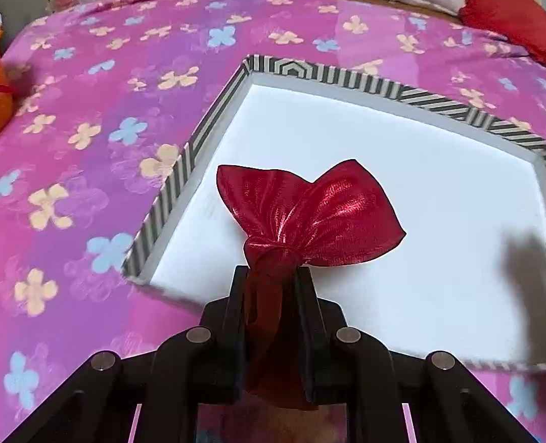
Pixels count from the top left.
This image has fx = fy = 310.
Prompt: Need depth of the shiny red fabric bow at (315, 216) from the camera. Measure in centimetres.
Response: 12.5 centimetres.

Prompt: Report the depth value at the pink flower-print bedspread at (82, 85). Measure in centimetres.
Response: 30.7 centimetres.

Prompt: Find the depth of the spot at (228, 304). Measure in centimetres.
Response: 9.5 centimetres.

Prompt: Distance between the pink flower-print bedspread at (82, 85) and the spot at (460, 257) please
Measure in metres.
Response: 0.435 metres.

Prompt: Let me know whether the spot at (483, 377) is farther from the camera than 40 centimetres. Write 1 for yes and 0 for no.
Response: 0

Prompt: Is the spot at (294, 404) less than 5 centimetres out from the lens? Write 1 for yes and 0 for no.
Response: 0

